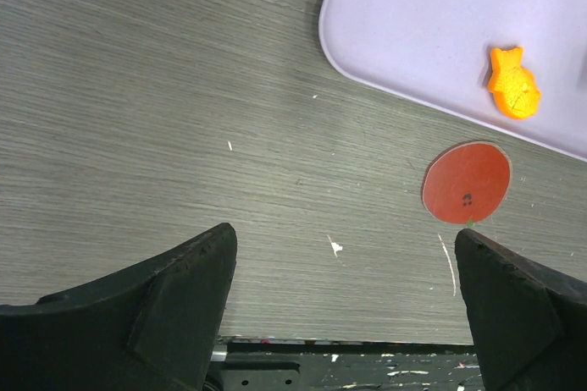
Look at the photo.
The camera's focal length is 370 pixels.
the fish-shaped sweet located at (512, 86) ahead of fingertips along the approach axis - 159 millimetres
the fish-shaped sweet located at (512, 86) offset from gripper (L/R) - right 128 millimetres
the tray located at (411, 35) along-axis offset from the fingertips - 171 millimetres
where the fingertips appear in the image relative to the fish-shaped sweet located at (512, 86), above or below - below
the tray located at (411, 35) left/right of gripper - right
